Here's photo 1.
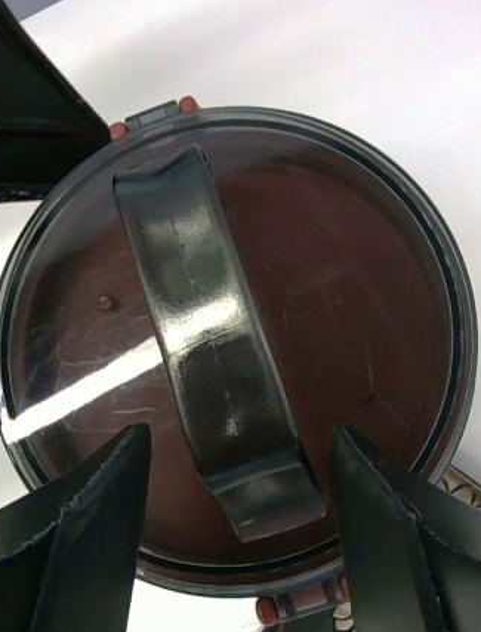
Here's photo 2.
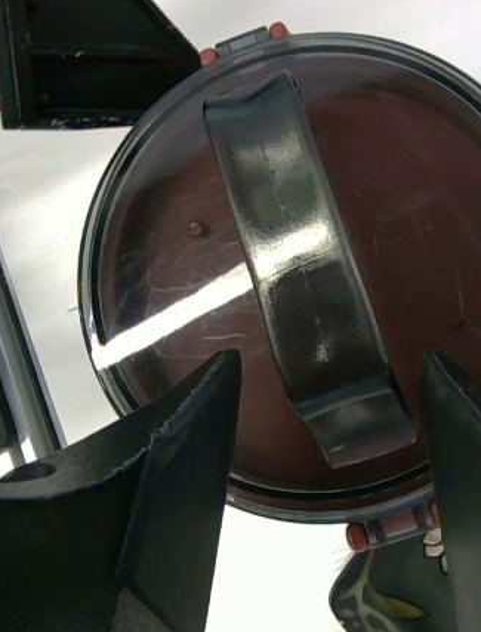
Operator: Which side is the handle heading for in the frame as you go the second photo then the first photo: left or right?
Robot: Left
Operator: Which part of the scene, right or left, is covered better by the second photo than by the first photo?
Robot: Left
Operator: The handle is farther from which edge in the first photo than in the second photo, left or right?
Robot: Right
